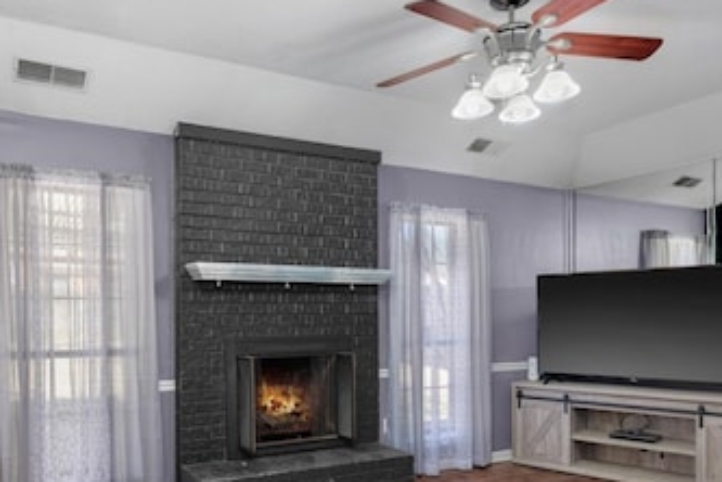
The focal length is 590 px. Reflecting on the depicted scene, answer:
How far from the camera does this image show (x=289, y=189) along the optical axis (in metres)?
4.41

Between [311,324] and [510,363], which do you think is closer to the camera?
[311,324]

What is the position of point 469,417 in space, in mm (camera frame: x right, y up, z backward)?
(906, -1526, -5046)

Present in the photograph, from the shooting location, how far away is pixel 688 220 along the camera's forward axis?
530 cm

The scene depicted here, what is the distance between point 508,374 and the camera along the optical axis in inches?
219

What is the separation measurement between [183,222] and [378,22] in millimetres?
1710

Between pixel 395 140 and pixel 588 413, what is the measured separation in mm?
2906

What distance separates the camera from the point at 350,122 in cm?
457

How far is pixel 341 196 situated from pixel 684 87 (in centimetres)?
247

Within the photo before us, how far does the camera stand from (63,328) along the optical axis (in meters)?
3.45

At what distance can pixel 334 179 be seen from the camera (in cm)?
463

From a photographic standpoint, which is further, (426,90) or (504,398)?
(504,398)

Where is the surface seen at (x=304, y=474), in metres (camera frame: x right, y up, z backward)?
(-0.37, -1.52, -3.68)

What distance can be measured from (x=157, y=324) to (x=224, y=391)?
2.14 feet

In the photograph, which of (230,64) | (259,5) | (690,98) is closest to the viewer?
(259,5)

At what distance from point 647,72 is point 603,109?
68 cm

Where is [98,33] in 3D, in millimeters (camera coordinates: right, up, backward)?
(-1484, 1141, -3377)

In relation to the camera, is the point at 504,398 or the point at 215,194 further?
the point at 504,398

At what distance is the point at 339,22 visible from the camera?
11.4 ft

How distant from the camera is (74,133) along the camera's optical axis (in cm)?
371

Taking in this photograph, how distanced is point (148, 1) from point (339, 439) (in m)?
3.10

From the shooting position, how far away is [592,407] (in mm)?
4956

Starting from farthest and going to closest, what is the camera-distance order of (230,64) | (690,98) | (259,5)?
(690,98), (230,64), (259,5)
